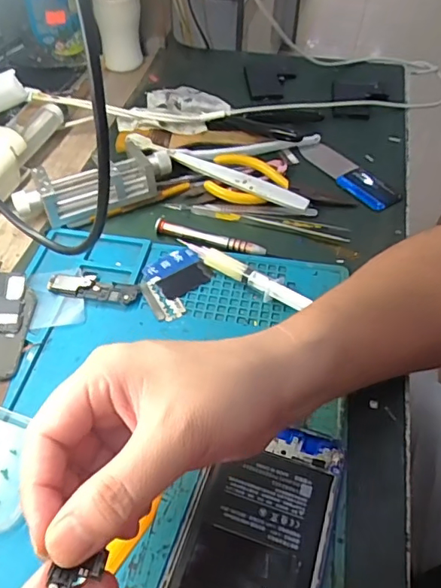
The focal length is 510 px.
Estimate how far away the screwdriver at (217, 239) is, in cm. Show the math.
Edges: (155, 223), (266, 254)
True span across the line of sight ≈ 9.5 cm
Span in the image = √((266 - 155)² + (254 - 223)²) = 115 px
Distance from the camera = focal length · true span / span in the image = 510 · 9.5 / 115 = 42.1 cm
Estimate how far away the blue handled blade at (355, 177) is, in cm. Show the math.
Edges: (307, 146), (391, 205)
True span across the line of sight ≈ 9.6 cm
Span in the image = √((391 - 307)² + (205 - 146)²) = 103 px
Distance from the camera = focal length · true span / span in the image = 510 · 9.6 / 103 = 47.5 cm
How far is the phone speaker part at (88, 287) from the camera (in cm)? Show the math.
Edges: (48, 282), (140, 294)
True span across the line of sight ≈ 7.0 cm
Span in the image = √((140 - 48)² + (294 - 282)²) = 93 px
Distance from the camera = focal length · true span / span in the image = 510 · 7.0 / 93 = 38.4 cm
